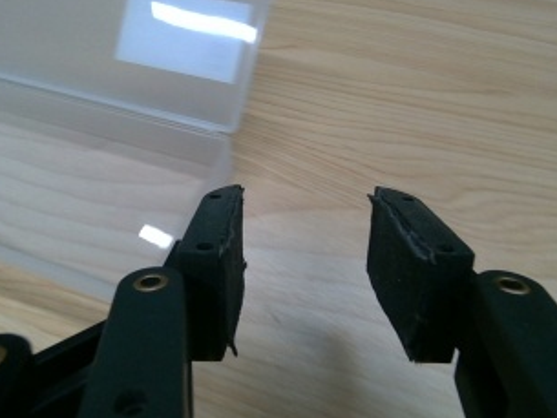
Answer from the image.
Determine whether the box at 44,141 is located at a distance greater than 80 mm from the camera. Return a boolean.
True
Does pixel 181,97 sit beyond the 80 mm mark from the camera? Return a boolean.
True
Check whether the distance from the camera to pixel 214,263 exceeds 150 mm. Return a boolean.
False
Between pixel 417,88 and the box at 44,141, what's the distance, in mm? Leave out the unit.
181
How far into the scene is pixel 417,88, counting from the camera, in mm? Leave out the unit.
201
